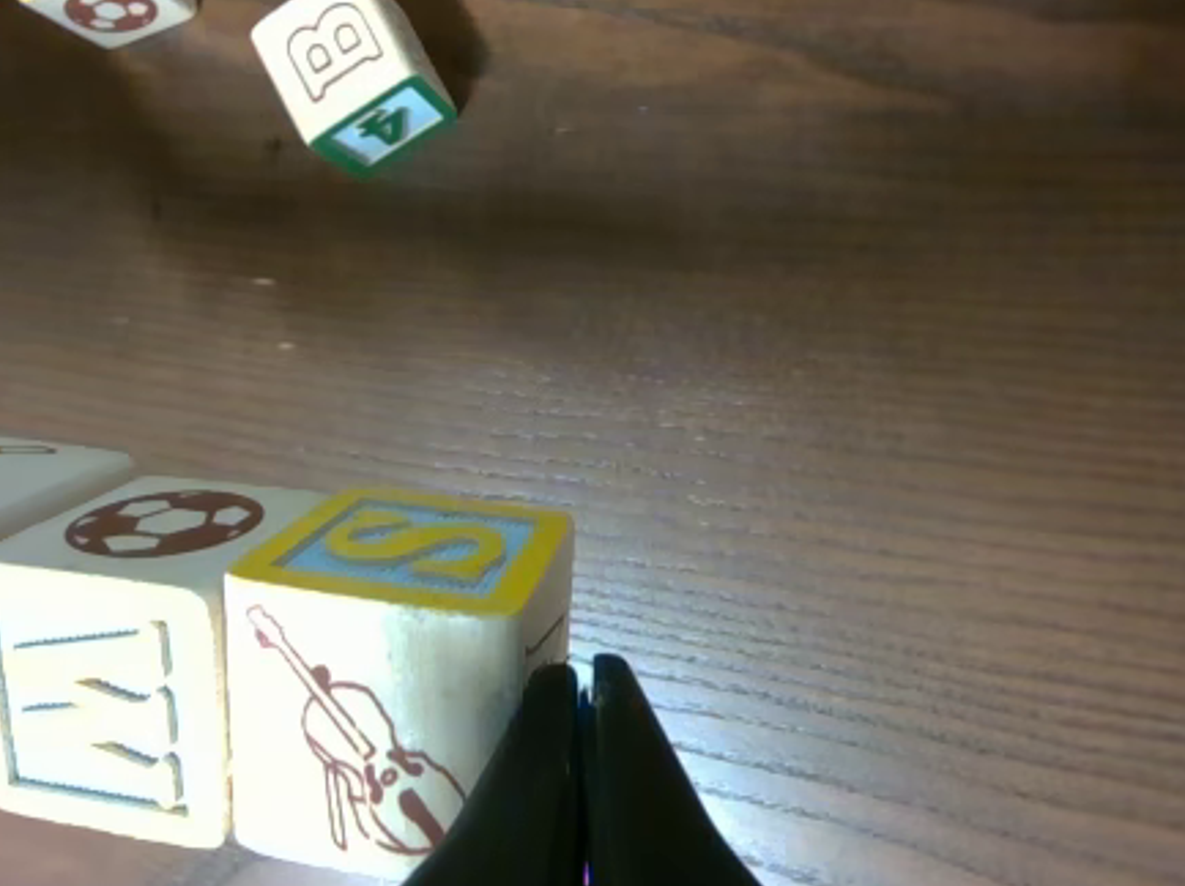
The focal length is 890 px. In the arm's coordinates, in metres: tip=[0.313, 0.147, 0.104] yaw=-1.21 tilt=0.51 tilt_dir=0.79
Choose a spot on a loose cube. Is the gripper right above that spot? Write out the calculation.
Loose cube: at (357, 64)
Where the gripper would land: (670, 577)
Gap right in the image ≈ -0.063 m
Gap up in the image ≈ 0.111 m
Image right, in the arm's axes = (cos(yaw), sin(yaw)) = (cos(-1.21), sin(-1.21)) = (0.353, -0.936)
Image up, in the arm's axes = (-sin(yaw), cos(yaw)) = (0.936, 0.353)
Move = gap right · image right + gap up · image up = -0.063 · (0.353, -0.936) + 0.111 · (0.936, 0.353) = (0.082, 0.098) m
Goal = tip + move = (0.313, 0.147) + (0.082, 0.098) = (0.395, 0.245) m
Length of the move = √(0.082² + 0.098²) = 0.128 m
Lined up (within 0.02 m)? 0.128 ≥ 0.02, so no
